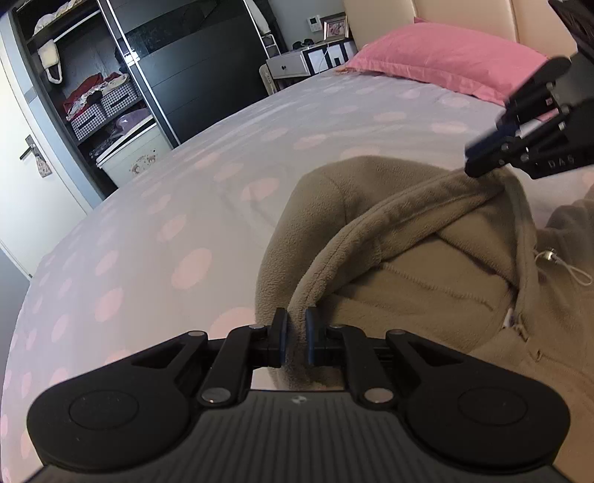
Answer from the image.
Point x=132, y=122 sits 167.4 cm from the camera.
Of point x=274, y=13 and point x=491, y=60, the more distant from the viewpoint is point x=274, y=13.
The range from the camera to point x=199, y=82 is 171.5 cm.
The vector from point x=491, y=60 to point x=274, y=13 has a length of 197.6 cm.
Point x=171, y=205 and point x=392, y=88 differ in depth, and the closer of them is point x=171, y=205.
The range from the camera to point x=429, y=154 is 41.1 cm.
